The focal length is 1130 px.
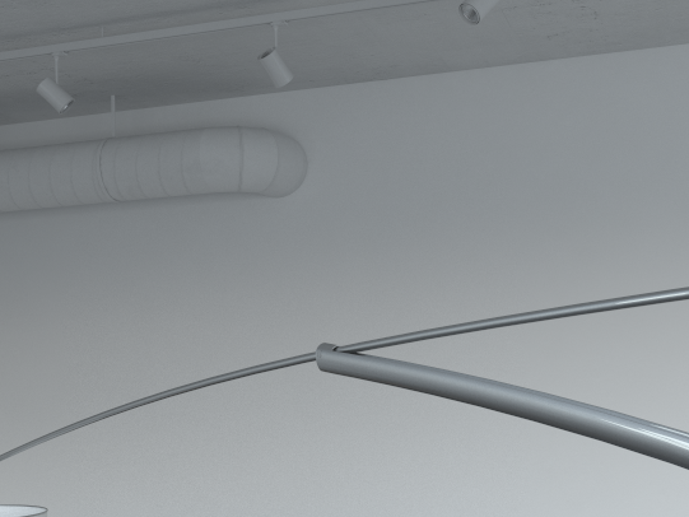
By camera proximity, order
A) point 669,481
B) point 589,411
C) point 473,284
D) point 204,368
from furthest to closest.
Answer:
point 204,368, point 473,284, point 669,481, point 589,411

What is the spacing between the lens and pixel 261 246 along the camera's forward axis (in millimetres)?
5673

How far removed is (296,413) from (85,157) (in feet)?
5.28

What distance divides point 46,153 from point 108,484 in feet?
5.62

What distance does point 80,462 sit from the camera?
5850 mm

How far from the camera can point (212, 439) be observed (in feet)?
18.5

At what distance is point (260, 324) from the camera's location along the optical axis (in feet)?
18.5

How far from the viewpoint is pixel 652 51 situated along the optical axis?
5.19 metres

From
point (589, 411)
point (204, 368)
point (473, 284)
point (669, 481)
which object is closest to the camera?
point (589, 411)

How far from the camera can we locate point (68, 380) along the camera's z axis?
593 centimetres

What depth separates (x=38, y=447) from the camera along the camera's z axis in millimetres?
5938

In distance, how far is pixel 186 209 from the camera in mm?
5826

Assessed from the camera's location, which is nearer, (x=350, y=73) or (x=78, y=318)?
(x=350, y=73)

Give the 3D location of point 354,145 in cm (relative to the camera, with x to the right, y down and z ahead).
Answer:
(5, -55, 558)

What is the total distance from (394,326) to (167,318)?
1.21m

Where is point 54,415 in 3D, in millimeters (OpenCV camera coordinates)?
(-1538, 832, 5932)

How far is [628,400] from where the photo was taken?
504cm

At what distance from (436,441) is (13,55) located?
254cm

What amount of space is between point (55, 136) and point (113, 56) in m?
1.17

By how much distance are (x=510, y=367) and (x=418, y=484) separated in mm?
706

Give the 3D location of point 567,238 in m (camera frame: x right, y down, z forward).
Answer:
(1.02, -0.09, 5.21)

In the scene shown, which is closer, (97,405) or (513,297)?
(513,297)

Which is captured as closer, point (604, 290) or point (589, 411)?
point (589, 411)
